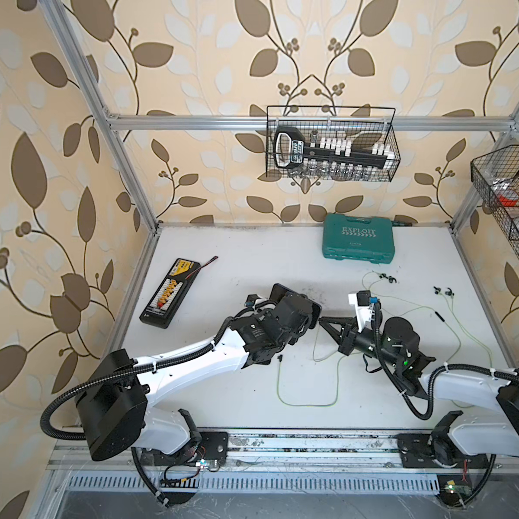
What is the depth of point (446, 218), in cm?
124.7
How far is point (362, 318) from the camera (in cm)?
73.3
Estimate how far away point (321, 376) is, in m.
0.874
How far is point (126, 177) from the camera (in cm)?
107.5
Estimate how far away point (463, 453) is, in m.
0.626
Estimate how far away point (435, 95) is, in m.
0.887
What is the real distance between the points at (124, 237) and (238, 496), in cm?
83.6
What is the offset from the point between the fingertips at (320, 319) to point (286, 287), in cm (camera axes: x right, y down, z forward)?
-8.6, -7.7, 3.7
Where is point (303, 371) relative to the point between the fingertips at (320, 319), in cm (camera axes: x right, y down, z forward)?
-3.8, 16.0, 7.8
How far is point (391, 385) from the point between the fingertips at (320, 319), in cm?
22.4
